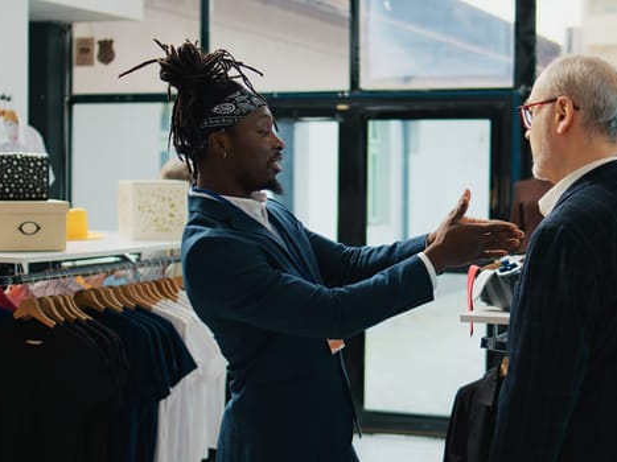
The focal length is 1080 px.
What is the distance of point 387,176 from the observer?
6.65m

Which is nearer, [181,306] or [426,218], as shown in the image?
[181,306]

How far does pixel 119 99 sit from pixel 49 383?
146 inches

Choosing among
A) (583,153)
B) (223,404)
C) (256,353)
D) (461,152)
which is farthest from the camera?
(461,152)

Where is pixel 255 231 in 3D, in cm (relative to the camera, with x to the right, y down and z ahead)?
(-12, 0, 237)

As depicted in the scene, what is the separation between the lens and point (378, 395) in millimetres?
6700

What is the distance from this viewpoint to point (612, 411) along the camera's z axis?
185 cm

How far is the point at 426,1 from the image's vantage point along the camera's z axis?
255 inches

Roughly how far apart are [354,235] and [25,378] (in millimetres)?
3105

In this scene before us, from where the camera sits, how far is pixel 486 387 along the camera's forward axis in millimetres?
3124

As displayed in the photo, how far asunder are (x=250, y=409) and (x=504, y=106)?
4222 mm

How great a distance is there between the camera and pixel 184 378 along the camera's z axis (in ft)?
14.6

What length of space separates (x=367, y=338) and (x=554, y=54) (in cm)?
207

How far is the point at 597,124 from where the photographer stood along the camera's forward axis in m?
1.95

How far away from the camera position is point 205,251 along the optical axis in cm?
228

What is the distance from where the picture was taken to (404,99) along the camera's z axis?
21.2ft

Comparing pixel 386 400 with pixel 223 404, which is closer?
pixel 223 404

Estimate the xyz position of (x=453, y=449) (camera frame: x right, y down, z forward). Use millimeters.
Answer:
(429, 645, 3161)

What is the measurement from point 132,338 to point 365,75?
3.00 metres

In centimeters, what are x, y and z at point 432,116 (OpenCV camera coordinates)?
(75, -69, 645)

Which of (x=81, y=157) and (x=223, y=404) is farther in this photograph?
(x=81, y=157)

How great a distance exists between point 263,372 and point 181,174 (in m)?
3.63

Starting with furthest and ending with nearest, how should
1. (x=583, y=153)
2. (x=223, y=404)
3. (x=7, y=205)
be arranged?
1. (x=223, y=404)
2. (x=7, y=205)
3. (x=583, y=153)
